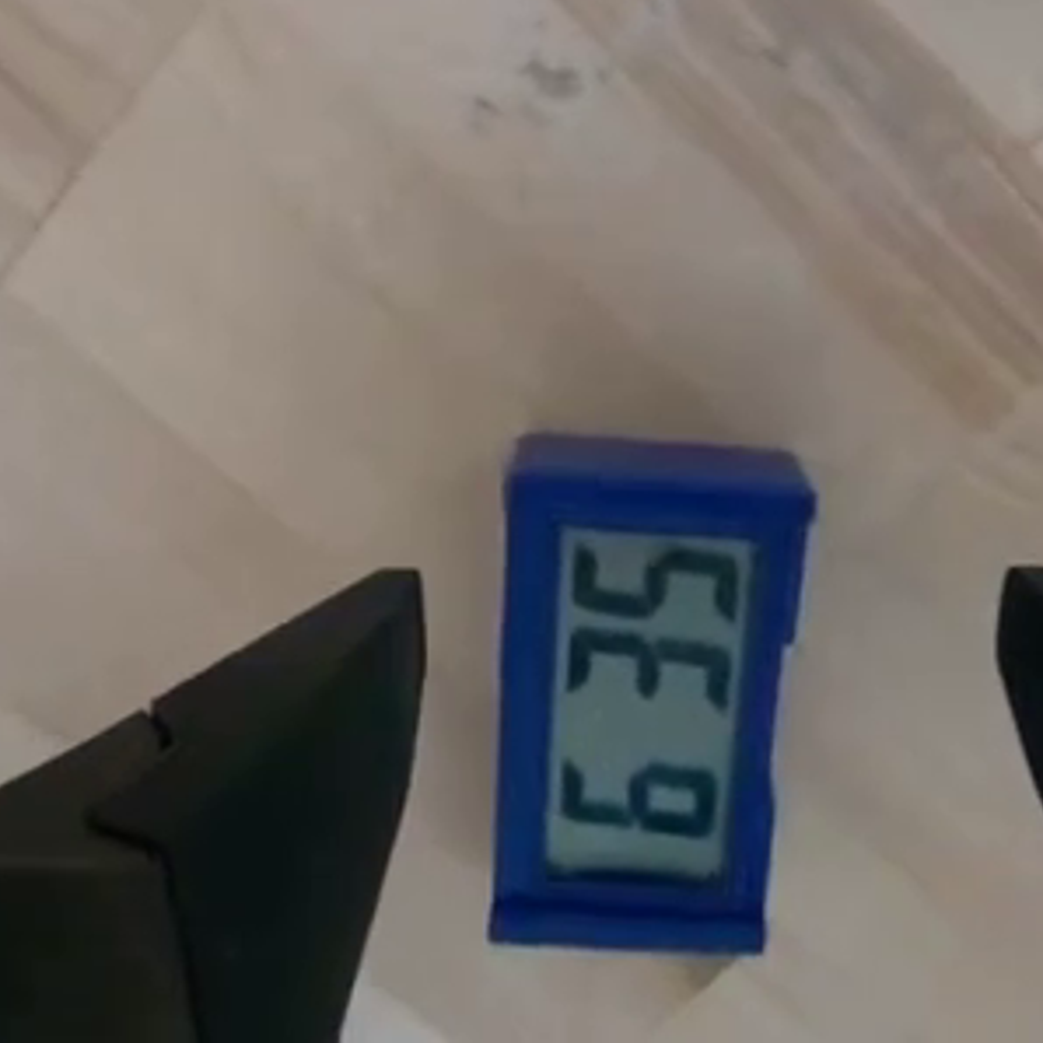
The small blue digital clock measures 0.03 metres across.
